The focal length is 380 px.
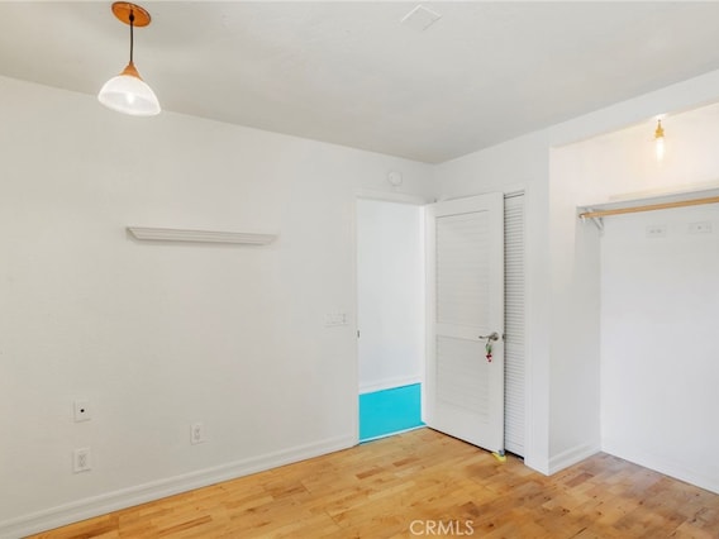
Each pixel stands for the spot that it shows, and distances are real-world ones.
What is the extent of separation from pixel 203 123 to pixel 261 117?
42 cm

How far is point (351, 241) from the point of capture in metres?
3.33

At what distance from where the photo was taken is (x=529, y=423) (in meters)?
2.94

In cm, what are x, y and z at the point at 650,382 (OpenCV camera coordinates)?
(224, 87, 292)

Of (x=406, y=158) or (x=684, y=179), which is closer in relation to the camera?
(x=684, y=179)

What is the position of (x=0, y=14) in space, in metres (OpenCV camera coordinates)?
(-1.52, -1.08, 1.63)

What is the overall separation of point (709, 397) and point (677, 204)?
4.44ft

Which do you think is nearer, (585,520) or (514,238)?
(585,520)

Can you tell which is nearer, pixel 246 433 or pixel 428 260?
pixel 246 433

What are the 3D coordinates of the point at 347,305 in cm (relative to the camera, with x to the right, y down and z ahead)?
(-10, 31, 330)

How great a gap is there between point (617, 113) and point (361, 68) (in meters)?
1.71

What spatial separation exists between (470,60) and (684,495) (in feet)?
10.1

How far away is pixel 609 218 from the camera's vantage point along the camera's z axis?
10.3ft

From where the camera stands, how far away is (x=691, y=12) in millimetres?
1583

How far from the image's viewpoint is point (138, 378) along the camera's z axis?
2471mm

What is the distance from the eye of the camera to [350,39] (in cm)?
178

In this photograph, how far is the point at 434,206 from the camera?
12.1ft

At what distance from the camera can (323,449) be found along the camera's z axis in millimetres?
3153

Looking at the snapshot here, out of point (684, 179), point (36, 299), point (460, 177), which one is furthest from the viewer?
point (460, 177)

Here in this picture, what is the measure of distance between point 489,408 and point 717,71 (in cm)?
264

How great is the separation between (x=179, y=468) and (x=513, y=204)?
318 centimetres

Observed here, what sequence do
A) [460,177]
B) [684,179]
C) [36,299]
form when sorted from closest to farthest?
[36,299] < [684,179] < [460,177]

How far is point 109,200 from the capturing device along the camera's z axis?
241 cm
